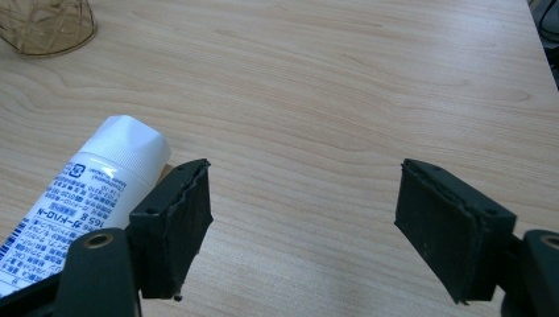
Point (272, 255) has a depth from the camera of 141 millimeters.
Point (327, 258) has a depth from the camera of 141 millimeters.
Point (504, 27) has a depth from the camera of 265 millimeters.
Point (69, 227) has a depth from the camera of 114 millimeters.
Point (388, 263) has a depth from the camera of 139 millimeters.
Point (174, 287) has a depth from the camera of 68 millimeters.
